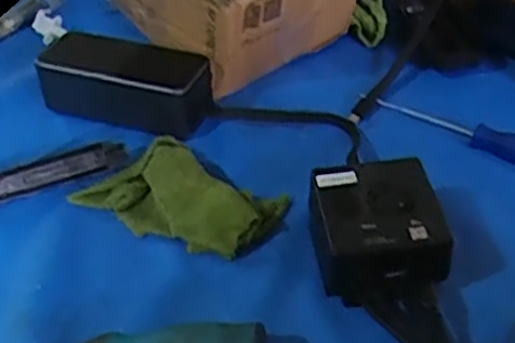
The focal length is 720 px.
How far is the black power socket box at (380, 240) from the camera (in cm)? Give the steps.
Opposite edges: (358, 164), (358, 306)
Actual span: about 8.9 cm
Apparent span = 306 - 164 = 142 px
Depth = focal length * actual span / apparent span = 720 * 8.9 / 142 = 45.1 cm
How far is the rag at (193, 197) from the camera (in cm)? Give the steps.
Opposite edges: (68, 197), (290, 204)
Actual span: about 15.4 cm
Apparent span = sqrt((290 - 68)^2 + (204 - 197)^2) = 222 px
Depth = focal length * actual span / apparent span = 720 * 15.4 / 222 = 49.9 cm
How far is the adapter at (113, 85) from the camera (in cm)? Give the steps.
Opposite edges: (35, 66), (212, 102)
Actual span: about 14.4 cm
Apparent span = sqrt((212 - 35)^2 + (102 - 66)^2) = 181 px
Depth = focal length * actual span / apparent span = 720 * 14.4 / 181 = 57.3 cm
